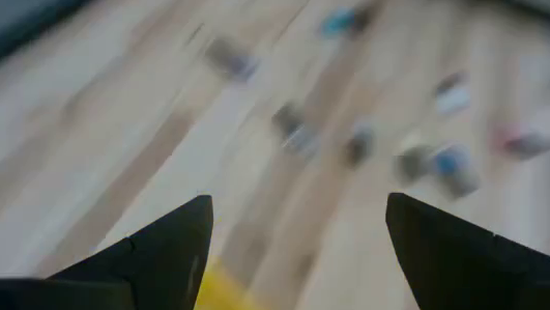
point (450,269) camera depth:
3.0 inches.
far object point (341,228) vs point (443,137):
Point (443,137).
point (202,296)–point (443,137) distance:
13.0 inches.
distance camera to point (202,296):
11.0 inches.
